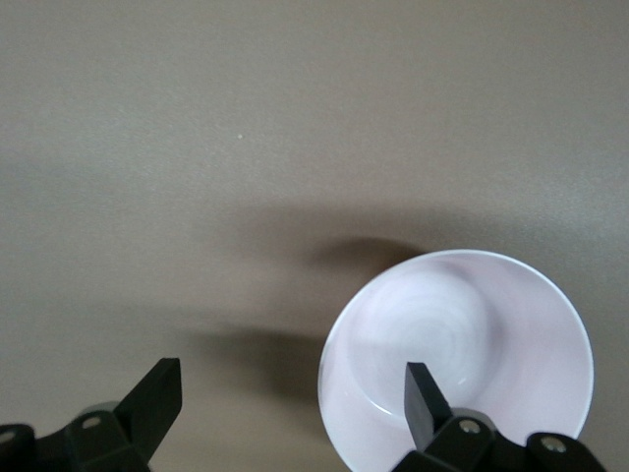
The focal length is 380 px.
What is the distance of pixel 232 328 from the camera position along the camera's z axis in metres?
0.204

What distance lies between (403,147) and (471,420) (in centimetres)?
13.3

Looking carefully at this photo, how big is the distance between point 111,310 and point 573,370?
9.03 inches

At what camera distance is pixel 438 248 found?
20.3 centimetres

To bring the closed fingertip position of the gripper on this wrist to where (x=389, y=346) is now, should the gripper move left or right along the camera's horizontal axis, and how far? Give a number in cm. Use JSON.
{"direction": "right", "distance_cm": 4.8}

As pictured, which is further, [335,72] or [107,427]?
[335,72]

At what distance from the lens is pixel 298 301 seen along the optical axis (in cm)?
20.3

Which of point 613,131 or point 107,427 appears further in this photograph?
point 613,131

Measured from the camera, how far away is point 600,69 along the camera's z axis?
0.641 feet

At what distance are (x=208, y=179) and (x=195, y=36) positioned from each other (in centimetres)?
7.1

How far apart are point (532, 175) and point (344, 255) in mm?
108

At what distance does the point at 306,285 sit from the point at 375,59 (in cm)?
12.2

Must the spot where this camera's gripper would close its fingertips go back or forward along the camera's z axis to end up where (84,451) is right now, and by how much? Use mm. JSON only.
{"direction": "back", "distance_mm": 70}

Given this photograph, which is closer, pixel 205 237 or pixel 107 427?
pixel 107 427

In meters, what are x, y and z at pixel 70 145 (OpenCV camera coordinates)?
(-0.127, -0.049, 0.194)

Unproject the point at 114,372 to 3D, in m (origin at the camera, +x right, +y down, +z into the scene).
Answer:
(-0.110, 0.071, 0.205)

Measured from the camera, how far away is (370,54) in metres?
0.193

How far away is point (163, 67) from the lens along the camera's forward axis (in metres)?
0.191

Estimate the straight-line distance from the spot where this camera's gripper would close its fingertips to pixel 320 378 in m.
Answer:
0.012

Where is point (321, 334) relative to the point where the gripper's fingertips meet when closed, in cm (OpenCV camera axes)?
(1.3, -1.1, 4.2)

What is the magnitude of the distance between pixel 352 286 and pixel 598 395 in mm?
153

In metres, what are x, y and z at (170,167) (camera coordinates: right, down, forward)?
(-0.076, -0.037, 0.196)

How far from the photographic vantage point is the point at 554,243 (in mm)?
204

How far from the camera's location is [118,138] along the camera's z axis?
7.65 inches

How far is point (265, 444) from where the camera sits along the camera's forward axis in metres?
0.210
